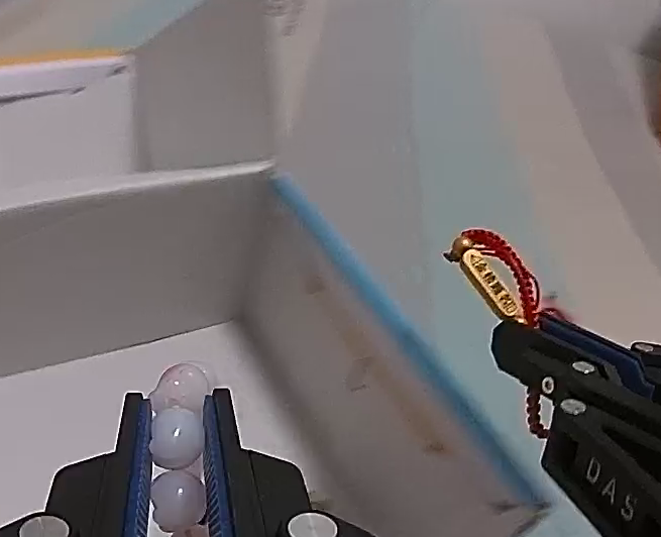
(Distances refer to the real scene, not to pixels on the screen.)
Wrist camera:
how far the point at 436,142 from the point at 118,217
No need to be exact.

51 cm

How much distance separates the camera from the point at 466,172? No need to be exact.

69 cm

How distant is the point at 488,521 from the point at 367,197? No need to be exact.

39 cm

